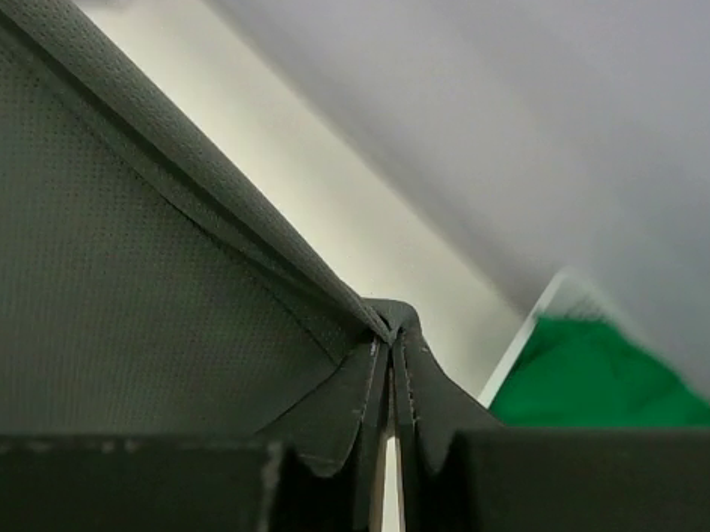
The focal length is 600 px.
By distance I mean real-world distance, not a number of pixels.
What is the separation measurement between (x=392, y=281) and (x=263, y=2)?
433mm

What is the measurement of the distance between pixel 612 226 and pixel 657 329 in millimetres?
152

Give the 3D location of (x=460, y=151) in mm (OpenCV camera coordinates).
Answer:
(138, -149, 765)

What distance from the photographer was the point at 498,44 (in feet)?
2.18

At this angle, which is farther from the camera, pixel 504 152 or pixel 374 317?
pixel 504 152

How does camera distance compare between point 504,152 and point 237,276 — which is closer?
point 237,276

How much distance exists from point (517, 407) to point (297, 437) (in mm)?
596

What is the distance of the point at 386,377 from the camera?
11.0 cm

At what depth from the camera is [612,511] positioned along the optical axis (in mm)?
30

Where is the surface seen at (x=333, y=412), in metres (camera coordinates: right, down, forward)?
(-0.003, 0.022, 0.089)

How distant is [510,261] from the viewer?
0.81 m

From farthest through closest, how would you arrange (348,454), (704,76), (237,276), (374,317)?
1. (704,76)
2. (237,276)
3. (374,317)
4. (348,454)

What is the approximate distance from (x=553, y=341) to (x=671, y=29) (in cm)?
35.4

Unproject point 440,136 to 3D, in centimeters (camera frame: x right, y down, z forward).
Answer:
(11.3, -17.0, 77.0)

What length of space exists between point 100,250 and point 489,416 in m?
0.13

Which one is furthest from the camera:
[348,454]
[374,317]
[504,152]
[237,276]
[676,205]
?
[504,152]

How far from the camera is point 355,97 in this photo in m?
0.82

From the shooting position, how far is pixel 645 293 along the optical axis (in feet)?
2.35

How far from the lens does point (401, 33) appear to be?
2.386 feet

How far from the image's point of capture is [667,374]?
687 mm

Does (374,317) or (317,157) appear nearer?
(374,317)

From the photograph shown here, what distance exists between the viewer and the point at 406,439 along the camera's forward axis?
0.08m

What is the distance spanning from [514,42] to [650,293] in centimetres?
34.5
